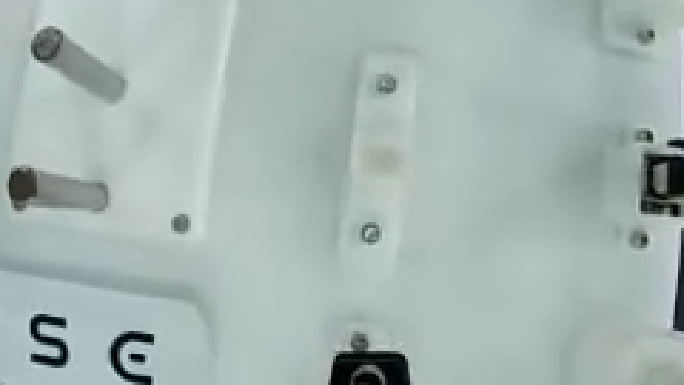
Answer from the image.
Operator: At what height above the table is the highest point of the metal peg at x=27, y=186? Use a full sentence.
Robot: Measured up from the table, the highest point of the metal peg at x=27, y=186 is at 56 millimetres.
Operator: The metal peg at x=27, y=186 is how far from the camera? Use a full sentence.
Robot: From the lens, the metal peg at x=27, y=186 is about 106 millimetres away.
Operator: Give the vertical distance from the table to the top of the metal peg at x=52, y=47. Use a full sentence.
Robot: Measured up from the table, the highest point of the metal peg at x=52, y=47 is at 56 millimetres.
